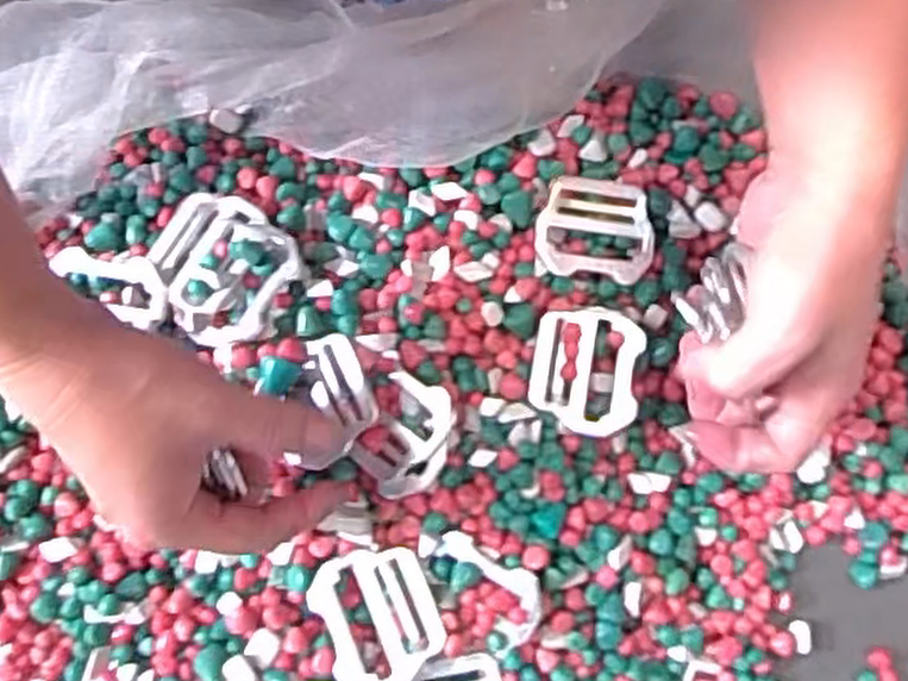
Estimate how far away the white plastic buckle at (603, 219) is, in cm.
43.8
